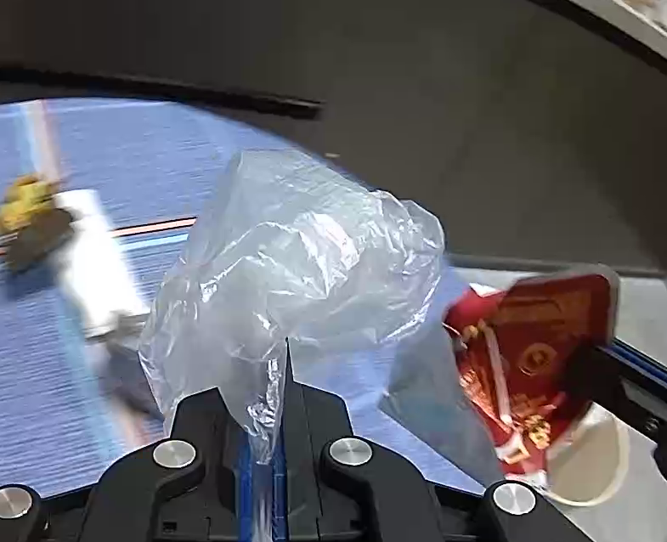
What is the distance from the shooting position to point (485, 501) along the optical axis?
0.073 m

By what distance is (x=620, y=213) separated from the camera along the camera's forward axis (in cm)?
140.7

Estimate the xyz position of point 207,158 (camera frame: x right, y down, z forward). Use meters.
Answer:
(-0.104, -0.094, 0.420)

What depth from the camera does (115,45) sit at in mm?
704

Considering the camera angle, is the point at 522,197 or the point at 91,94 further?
the point at 522,197

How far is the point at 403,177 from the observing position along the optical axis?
1.084 m

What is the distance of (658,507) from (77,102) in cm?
153.3

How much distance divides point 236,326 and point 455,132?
99.3 centimetres

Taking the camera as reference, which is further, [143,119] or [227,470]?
[143,119]

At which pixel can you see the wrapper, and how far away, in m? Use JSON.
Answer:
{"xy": [527, 346], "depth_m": 0.173}

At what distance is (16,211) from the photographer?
270mm

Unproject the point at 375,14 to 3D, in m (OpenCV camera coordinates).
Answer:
(0.078, -0.411, 0.776)

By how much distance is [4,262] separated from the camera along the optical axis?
0.283 meters

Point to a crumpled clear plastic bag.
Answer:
(296, 269)

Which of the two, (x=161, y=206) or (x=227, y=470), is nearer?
(x=227, y=470)

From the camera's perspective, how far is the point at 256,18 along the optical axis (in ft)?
2.407

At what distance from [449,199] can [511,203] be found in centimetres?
19.3

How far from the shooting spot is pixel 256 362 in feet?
0.345

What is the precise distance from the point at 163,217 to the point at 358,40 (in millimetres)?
588
